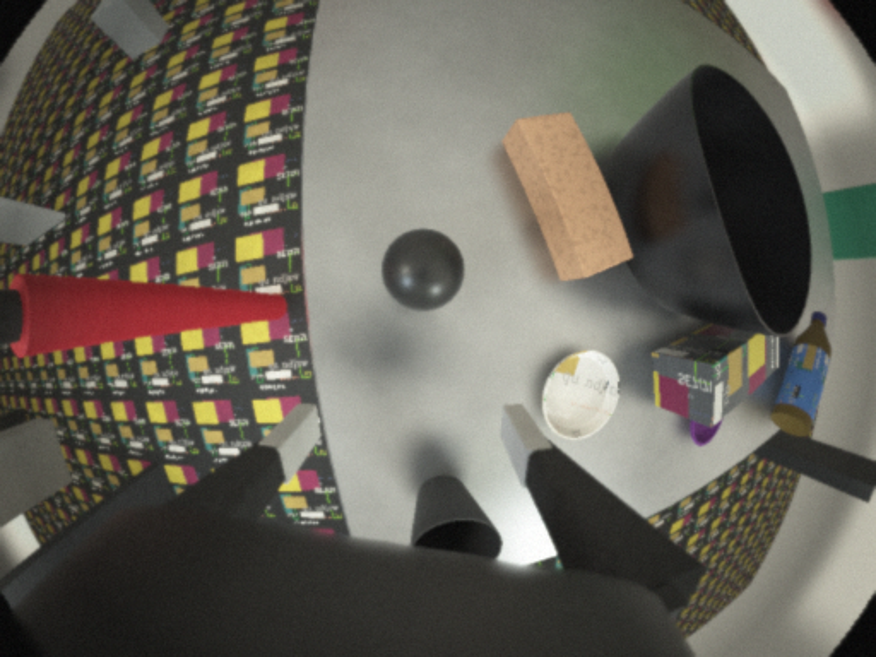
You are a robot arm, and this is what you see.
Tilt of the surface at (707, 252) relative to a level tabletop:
87 deg
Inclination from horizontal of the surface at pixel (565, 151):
0 deg
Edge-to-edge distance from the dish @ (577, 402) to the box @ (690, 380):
4 cm
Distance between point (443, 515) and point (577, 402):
12 cm
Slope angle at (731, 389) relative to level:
0 deg
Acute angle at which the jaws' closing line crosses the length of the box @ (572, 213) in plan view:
69 deg
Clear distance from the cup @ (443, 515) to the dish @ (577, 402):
7 cm
